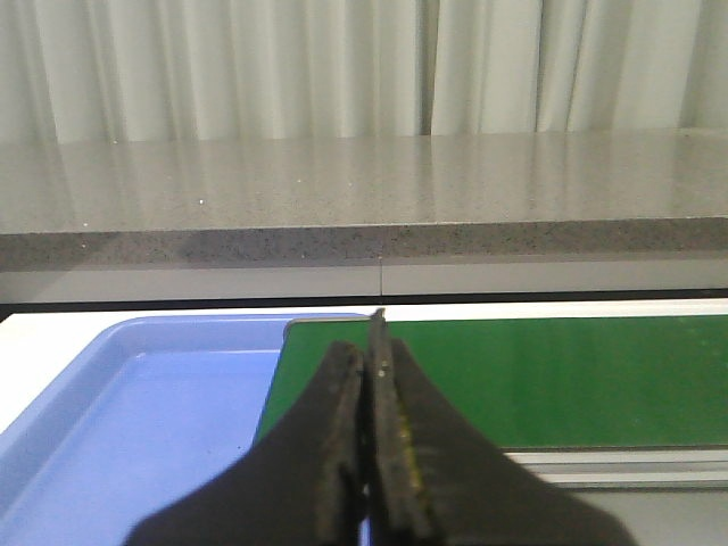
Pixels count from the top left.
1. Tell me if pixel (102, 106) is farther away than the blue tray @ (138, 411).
yes
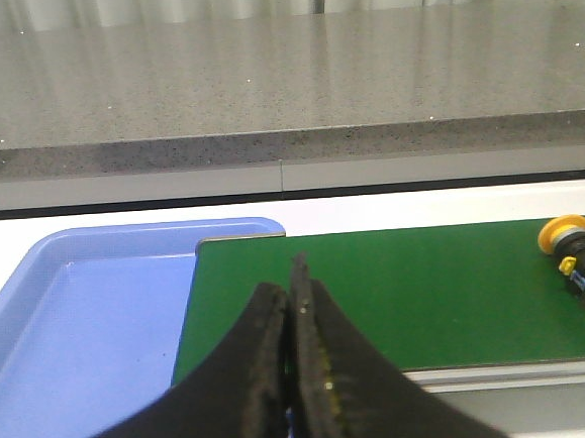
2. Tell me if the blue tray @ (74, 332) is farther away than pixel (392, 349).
yes
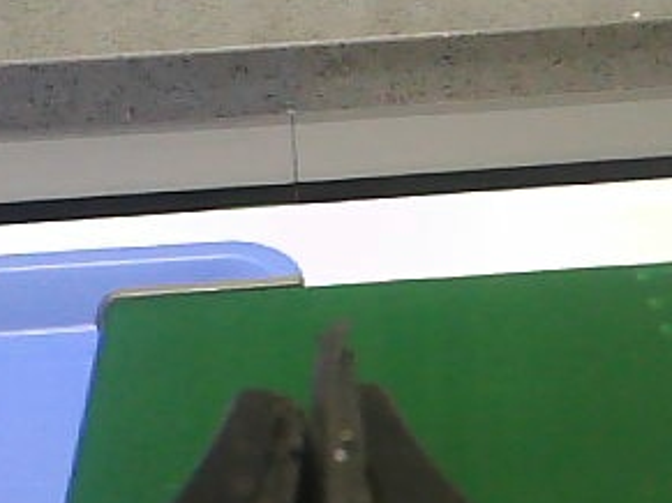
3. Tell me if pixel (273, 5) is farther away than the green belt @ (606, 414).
yes
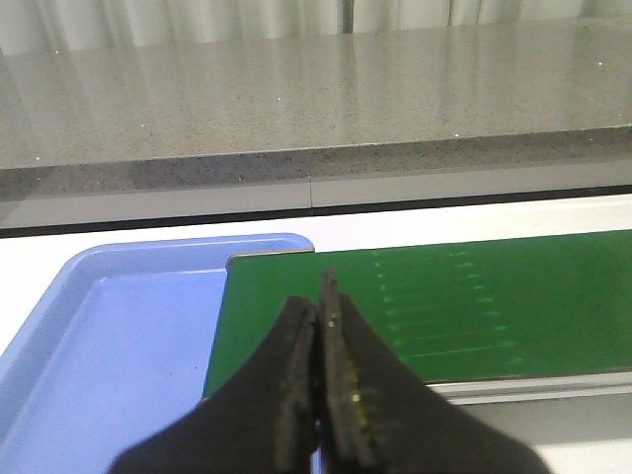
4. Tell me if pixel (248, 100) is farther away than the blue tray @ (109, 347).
yes
